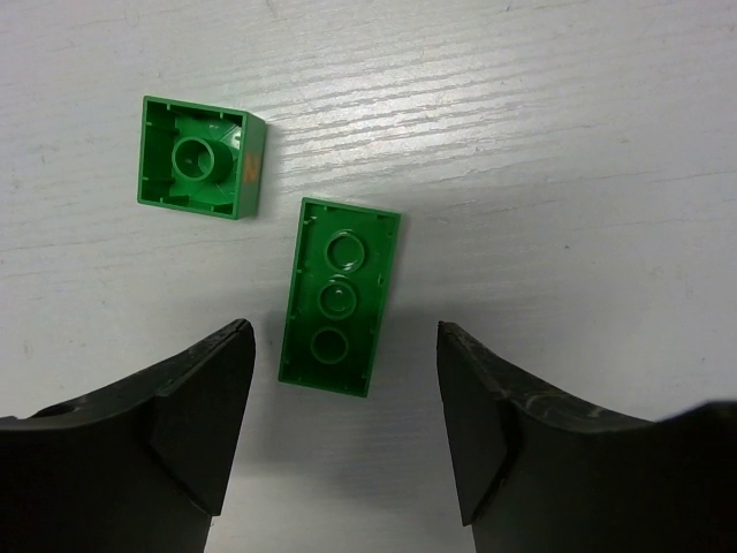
<question>To pick up the long green brick @ (337,296), how wide is it across? No need to be exact. Don't use digits.</question>
<answer>three centimetres</answer>
<question>What's the overall length of the long green brick @ (337,296)? No need to be exact. Don't use digits.</question>
<answer>six centimetres</answer>
<question>Please tell me the depth of the square green brick @ (199,173) as seen from the camera. No need to be exact. Don't use digits.</question>
<answer>fourteen centimetres</answer>
